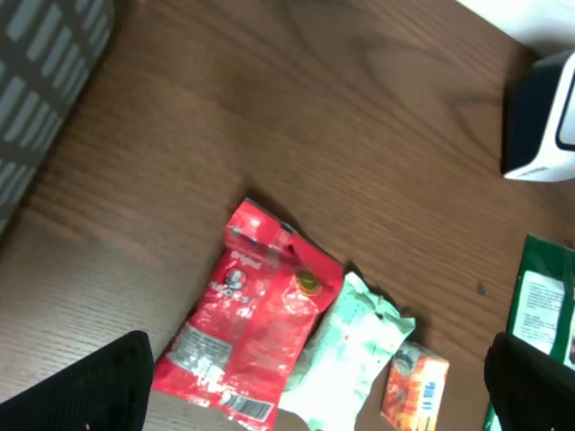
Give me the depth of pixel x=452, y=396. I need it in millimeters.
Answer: 389 millimetres
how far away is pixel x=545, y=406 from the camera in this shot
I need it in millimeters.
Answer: 69 millimetres
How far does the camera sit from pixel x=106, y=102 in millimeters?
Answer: 313 millimetres
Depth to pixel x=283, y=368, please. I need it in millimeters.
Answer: 312 millimetres
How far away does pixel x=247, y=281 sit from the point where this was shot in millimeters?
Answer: 304 millimetres
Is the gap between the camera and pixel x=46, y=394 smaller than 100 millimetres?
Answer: Yes
